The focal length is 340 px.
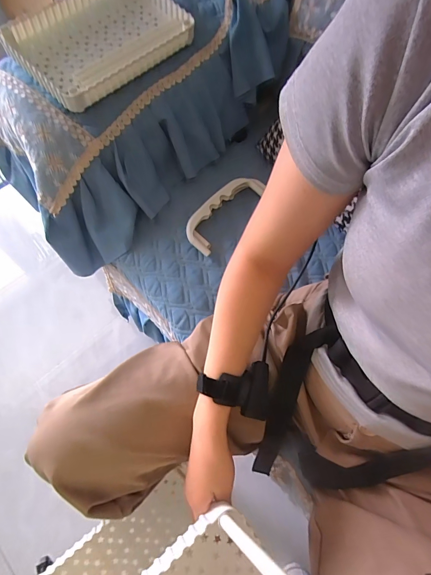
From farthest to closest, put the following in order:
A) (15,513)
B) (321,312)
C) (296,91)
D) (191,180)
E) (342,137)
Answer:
(15,513), (191,180), (321,312), (296,91), (342,137)

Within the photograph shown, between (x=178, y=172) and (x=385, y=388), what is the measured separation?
55.3 cm

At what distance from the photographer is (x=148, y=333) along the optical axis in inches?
32.55

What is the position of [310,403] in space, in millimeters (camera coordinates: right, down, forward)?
(123, 150, 426)

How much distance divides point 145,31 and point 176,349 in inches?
23.55

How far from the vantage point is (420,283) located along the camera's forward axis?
0.214 meters

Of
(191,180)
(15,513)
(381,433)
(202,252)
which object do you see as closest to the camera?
(381,433)

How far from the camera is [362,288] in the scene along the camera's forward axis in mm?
255

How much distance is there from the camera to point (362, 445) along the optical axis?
37.6 centimetres

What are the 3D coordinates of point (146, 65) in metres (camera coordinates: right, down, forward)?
(-0.124, -0.395, 0.619)

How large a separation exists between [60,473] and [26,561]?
0.612 meters

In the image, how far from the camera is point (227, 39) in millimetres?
678

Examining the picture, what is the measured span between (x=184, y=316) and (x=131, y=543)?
1.273 feet

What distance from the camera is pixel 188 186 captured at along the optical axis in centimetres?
69.7

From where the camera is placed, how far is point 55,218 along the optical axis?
0.619 m

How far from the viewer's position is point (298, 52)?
715mm

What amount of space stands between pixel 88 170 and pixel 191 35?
319 millimetres

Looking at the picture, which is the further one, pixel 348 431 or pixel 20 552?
pixel 20 552

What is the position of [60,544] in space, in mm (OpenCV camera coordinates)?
(-371, 617, 776)

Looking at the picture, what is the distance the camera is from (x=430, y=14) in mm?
157

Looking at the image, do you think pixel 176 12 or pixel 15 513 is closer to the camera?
pixel 176 12

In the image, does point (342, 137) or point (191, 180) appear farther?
point (191, 180)

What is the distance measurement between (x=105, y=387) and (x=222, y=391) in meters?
0.151
